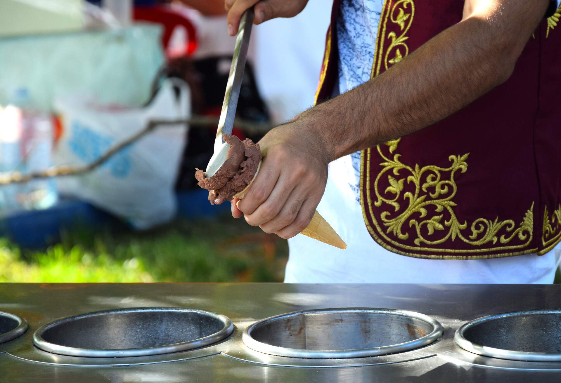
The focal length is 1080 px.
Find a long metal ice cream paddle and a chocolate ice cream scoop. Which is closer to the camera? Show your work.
Long metal ice cream paddle: at (231, 93), depth ≈ 100.7 cm
Chocolate ice cream scoop: at (231, 171), depth ≈ 90.2 cm
Compare the depths: 90.2 < 100.7
Answer: chocolate ice cream scoop
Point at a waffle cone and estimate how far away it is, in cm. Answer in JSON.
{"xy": [313, 226], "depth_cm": 99.5}
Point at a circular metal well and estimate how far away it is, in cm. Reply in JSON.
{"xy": [132, 332], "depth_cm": 105.0}
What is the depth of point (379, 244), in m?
1.23
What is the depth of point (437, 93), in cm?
102.3
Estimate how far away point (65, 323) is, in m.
1.01
